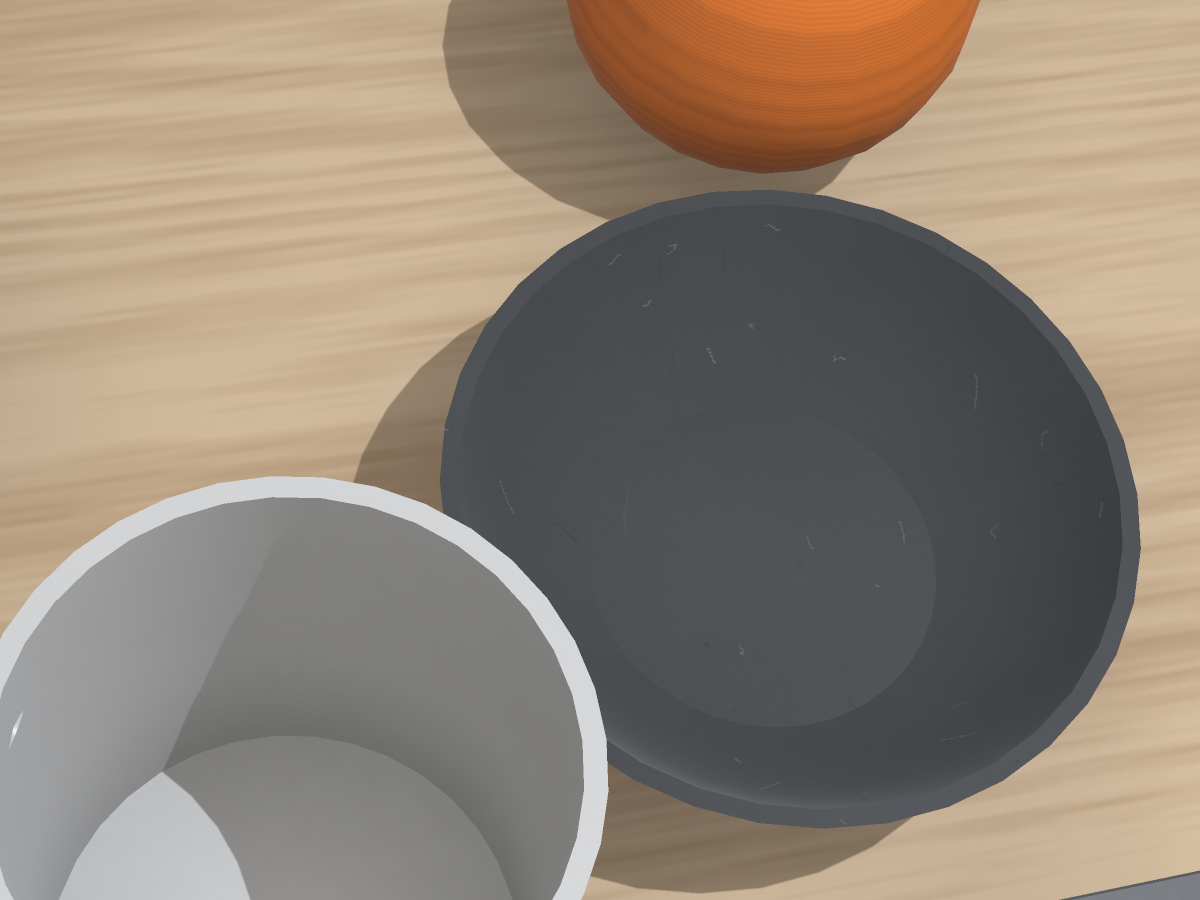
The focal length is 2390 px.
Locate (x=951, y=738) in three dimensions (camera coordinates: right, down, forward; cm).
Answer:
(5.6, 4.6, 38.2)

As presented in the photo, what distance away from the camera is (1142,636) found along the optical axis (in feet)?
1.356

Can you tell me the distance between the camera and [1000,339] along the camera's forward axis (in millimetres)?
407

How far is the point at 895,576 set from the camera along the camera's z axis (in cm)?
40.8

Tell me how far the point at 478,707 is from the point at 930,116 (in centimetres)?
17.4

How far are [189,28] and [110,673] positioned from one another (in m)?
0.161

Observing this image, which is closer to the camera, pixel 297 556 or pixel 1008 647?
pixel 297 556

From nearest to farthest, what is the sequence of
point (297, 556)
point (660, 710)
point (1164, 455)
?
1. point (297, 556)
2. point (660, 710)
3. point (1164, 455)

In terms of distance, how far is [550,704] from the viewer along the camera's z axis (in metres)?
0.311

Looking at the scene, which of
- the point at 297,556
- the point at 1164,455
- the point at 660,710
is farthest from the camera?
the point at 1164,455

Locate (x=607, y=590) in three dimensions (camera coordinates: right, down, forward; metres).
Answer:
(0.001, 0.024, 0.401)

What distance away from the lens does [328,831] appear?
37.6cm

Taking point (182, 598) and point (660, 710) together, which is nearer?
point (182, 598)

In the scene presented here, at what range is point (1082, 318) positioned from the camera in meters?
0.442

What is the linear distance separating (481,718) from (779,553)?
0.270 ft

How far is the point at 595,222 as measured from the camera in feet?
1.440

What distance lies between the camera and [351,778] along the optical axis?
0.380 metres

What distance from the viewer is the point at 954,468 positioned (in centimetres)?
41.4

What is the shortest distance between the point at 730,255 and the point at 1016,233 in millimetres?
68

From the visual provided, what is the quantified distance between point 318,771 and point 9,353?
9.4 centimetres

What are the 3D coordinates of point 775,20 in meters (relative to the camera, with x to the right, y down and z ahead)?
(0.029, -0.071, 0.394)

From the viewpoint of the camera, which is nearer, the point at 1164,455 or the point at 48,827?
the point at 48,827

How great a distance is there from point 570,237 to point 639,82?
1.46 inches
